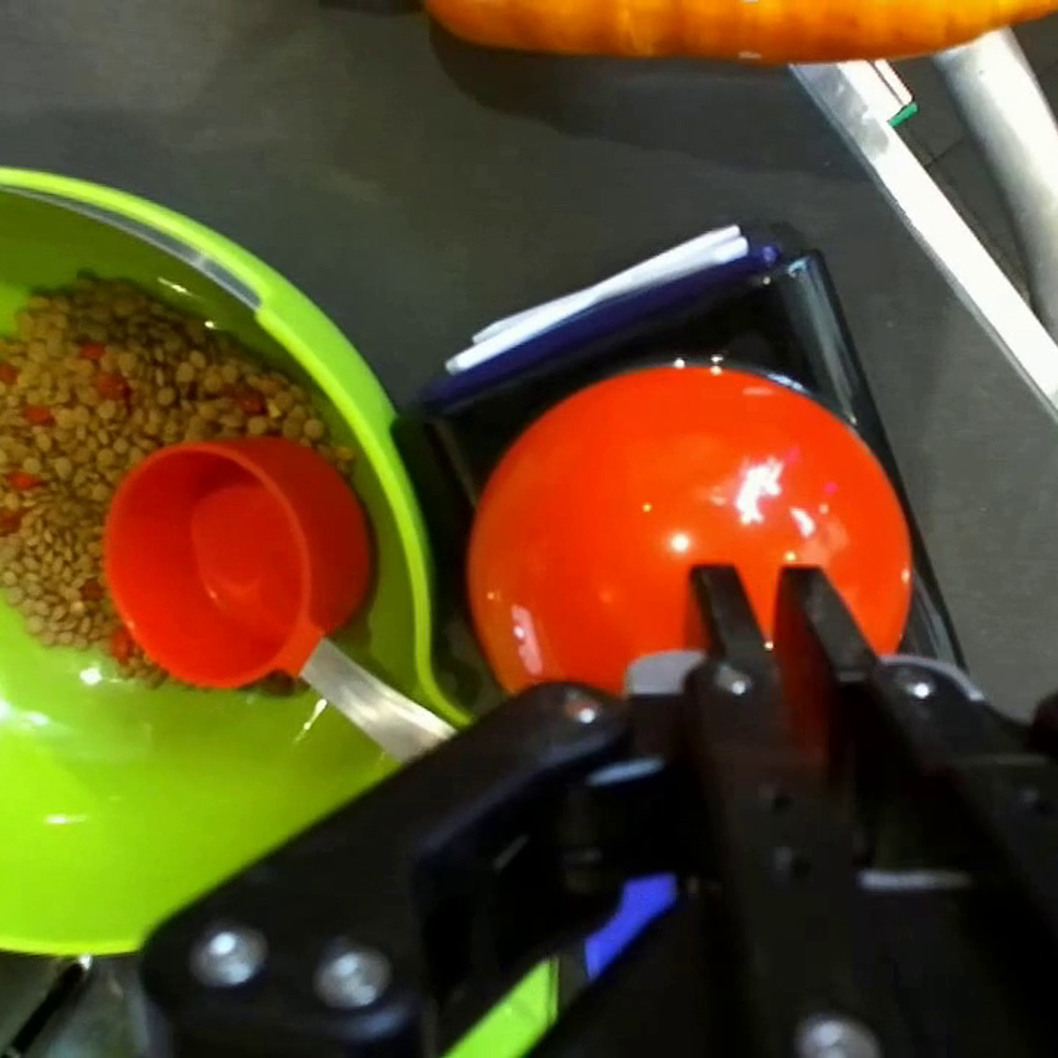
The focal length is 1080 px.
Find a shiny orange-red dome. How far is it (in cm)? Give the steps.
Location: (691, 468)
Edges: (468, 553), (894, 491)
Apparent span = √((894 − 468)² + (553 − 491)²) = 430 px
Real span ≈ 7.7 cm
Depth = focal length × real span ÷ apparent span = 1080 × 7.7 ÷ 430 = 19.3 cm
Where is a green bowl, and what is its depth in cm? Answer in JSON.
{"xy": [18, 798], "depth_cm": 30.4}
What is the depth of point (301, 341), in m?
0.220
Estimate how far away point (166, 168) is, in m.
0.292
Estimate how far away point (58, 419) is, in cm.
30.5
